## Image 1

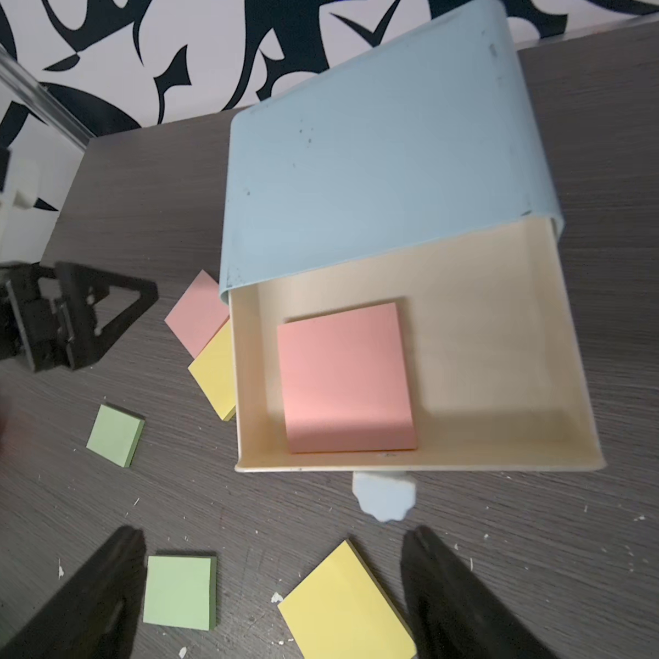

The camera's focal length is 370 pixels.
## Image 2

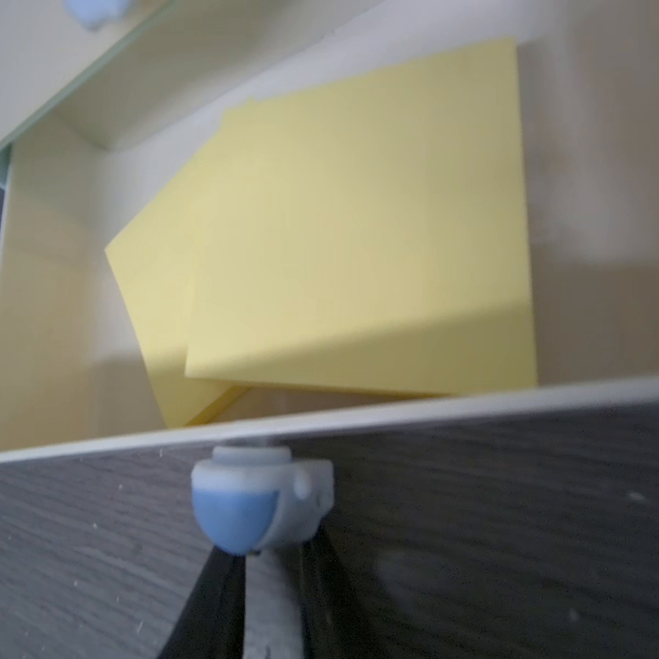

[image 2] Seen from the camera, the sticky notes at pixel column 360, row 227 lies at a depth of 3 in.
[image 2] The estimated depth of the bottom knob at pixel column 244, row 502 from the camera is 3 in.
